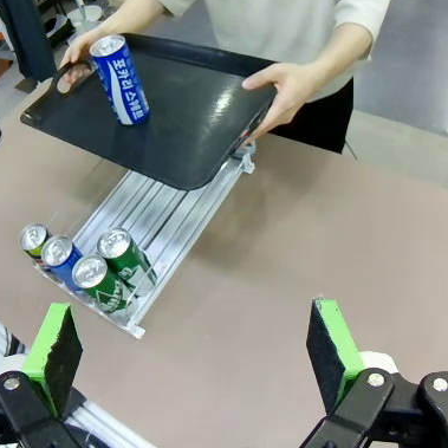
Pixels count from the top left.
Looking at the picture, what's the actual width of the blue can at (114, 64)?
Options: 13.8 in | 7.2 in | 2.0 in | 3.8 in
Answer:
2.0 in
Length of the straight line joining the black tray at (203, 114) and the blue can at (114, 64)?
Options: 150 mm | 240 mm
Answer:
150 mm
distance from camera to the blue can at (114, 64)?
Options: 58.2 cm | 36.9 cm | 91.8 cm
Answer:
58.2 cm
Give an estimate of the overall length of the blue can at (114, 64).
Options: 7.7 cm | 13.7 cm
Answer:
13.7 cm
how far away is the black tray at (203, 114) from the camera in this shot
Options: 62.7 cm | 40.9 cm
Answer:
62.7 cm
